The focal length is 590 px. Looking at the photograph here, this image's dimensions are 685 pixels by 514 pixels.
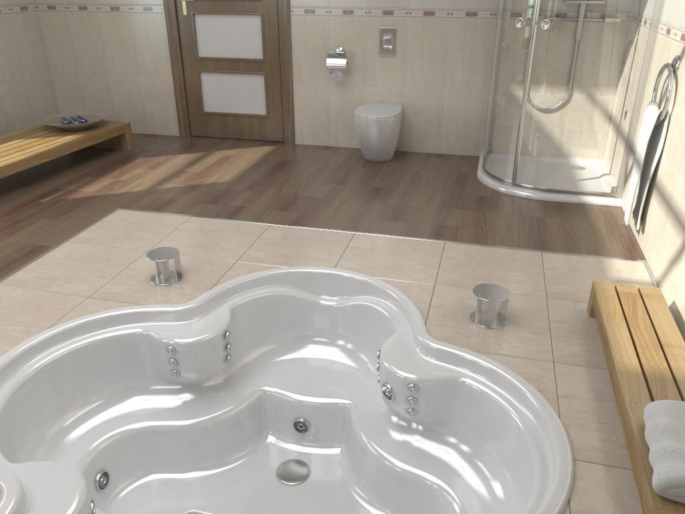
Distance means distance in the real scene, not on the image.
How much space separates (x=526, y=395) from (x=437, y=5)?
10.5 ft

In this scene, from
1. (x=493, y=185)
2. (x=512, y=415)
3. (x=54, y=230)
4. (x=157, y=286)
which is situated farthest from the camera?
(x=493, y=185)

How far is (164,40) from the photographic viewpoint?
491cm

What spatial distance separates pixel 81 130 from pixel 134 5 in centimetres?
116

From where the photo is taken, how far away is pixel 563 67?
11.3ft

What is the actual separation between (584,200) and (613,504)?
2.45 meters

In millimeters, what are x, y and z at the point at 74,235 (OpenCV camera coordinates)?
(-1481, -116, 3279)

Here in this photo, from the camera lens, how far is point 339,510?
239 centimetres

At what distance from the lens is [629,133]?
3518 mm

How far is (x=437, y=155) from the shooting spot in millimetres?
4690

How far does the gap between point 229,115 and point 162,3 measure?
1.01 meters

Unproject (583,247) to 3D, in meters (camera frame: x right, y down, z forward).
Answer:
(1.28, -0.05, 3.14)

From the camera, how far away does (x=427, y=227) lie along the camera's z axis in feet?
11.1

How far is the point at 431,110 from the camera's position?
461 cm

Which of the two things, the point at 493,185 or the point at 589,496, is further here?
the point at 493,185

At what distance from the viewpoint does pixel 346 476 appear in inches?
100

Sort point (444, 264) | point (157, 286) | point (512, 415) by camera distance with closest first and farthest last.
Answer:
point (512, 415) → point (157, 286) → point (444, 264)

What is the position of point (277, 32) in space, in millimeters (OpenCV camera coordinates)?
(-513, -1764, 4663)

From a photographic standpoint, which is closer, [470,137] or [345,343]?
[345,343]

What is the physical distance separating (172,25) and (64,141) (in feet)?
4.42

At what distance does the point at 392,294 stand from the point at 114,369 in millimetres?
1249

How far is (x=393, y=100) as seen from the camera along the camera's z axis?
464cm

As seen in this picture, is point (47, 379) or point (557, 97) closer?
point (47, 379)
